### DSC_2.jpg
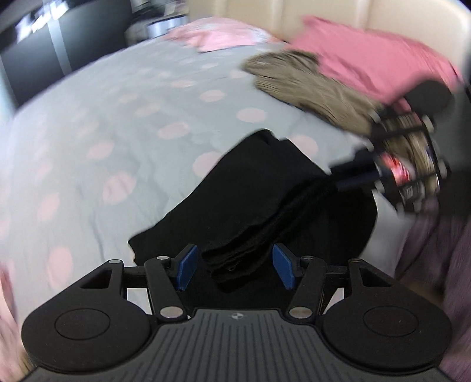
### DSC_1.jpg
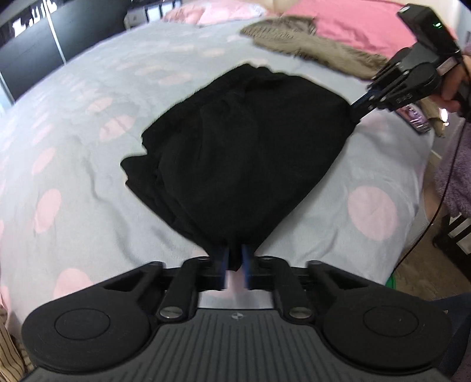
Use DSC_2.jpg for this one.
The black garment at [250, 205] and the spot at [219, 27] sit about 114 cm from each other.
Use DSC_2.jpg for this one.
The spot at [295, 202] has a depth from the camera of 21 cm.
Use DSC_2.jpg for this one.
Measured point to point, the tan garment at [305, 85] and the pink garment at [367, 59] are 28 cm apart.
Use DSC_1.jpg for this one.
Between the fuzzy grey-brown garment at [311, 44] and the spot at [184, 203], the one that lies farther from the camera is the fuzzy grey-brown garment at [311, 44].
